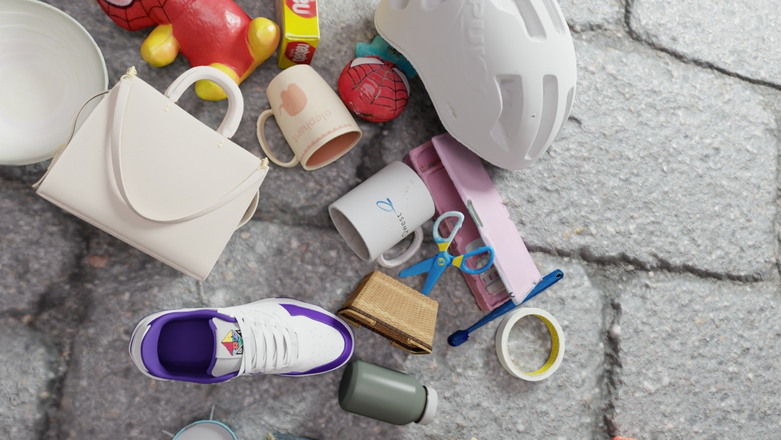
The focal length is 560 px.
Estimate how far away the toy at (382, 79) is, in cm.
70.6
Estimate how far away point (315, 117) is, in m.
0.622
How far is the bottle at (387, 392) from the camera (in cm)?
65.6
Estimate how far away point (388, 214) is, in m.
0.638
